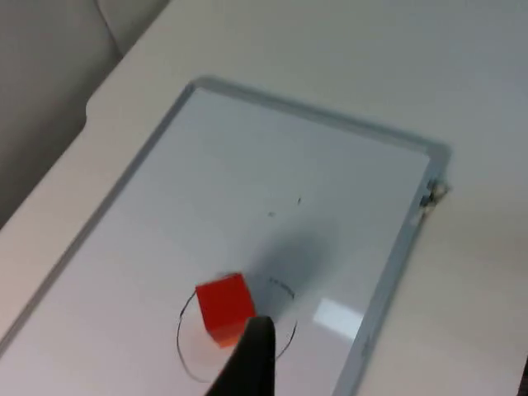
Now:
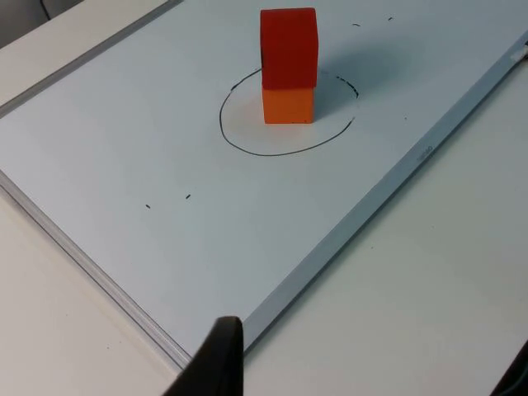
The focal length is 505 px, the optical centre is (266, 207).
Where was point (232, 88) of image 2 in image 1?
[180, 314]
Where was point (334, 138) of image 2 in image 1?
[286, 355]
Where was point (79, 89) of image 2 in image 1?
[36, 352]
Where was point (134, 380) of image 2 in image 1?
out of view
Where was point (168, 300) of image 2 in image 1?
out of view
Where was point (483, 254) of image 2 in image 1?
out of view
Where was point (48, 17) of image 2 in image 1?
out of view
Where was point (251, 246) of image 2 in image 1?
out of view
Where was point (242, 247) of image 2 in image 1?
out of view
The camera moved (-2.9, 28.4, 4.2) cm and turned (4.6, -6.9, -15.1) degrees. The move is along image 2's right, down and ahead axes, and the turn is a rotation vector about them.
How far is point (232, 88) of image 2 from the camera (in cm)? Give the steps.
In image 1: (180, 314)
Lens distortion: small
With the camera's turn undone = (180, 314) rotated by (-4.6, 6.9, 15.1) degrees = (210, 336)
Shift in y = 336 − 88 = 248 px
Pixels from centre = 336 − 207 = 129 px
Depth = (focal length × move down − pixels from centre × move ahead) ÷ shift = (505 × 28.4 − 129 × 4.2) ÷ 248 = (14342 − 541.8) ÷ 248 = 13800.2 ÷ 248 = 55.6 cm
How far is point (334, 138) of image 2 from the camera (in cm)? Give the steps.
In image 1: (286, 355)
Lens distortion: small
With the camera's turn undone = (286, 355) rotated by (-4.6, 6.9, 15.1) degrees = (302, 409)
Shift in y = 409 − 138 = 271 px
Pixels from centre = 409 − 207 = 202 px
Depth = (focal length × move down − pixels from centre × move ahead) ÷ shift = (505 × 28.4 − 202 × 4.2) ÷ 271 = (14342 − 848.4) ÷ 271 = 13493.6 ÷ 271 = 49.8 cm
